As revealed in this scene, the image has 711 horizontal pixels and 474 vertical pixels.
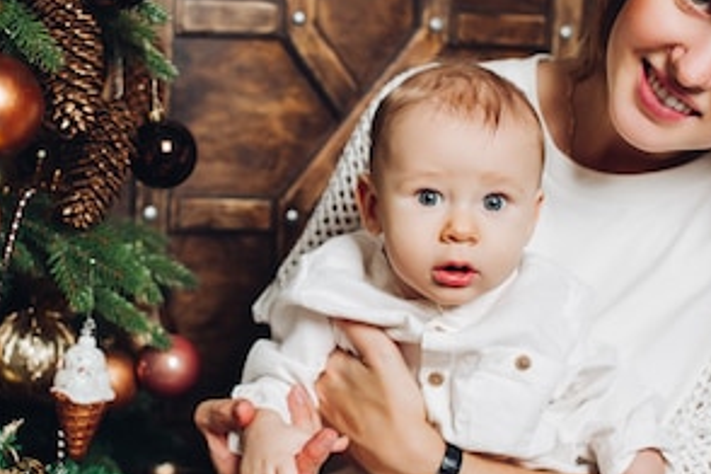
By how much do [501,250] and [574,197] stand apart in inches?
13.2

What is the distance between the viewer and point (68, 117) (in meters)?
1.62

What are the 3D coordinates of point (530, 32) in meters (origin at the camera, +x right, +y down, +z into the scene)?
(0.38, -0.44, 2.78)

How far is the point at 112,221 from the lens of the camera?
6.67 ft

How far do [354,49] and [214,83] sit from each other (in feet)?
1.02

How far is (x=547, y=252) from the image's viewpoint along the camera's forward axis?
5.71 feet

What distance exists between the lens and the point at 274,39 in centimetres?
262

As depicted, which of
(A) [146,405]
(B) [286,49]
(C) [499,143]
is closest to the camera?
(C) [499,143]

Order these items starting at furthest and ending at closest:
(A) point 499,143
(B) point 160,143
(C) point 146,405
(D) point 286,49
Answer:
(D) point 286,49
(C) point 146,405
(B) point 160,143
(A) point 499,143

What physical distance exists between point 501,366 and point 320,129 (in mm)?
1279

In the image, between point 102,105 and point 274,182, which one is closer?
point 102,105

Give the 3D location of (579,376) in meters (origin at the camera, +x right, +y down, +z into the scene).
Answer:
(0.26, 0.17, 1.54)

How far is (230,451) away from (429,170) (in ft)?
1.45

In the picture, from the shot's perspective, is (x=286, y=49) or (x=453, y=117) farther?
(x=286, y=49)

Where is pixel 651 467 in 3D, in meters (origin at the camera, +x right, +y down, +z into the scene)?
(0.35, 0.27, 1.54)

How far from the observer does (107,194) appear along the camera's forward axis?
5.65ft

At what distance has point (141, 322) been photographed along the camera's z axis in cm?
177

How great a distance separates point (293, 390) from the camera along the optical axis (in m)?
1.55

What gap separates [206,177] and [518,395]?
4.11 ft

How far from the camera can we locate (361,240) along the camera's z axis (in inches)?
65.9

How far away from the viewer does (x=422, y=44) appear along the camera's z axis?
8.90 feet

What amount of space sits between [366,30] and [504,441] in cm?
136

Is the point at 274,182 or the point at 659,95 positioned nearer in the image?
the point at 659,95
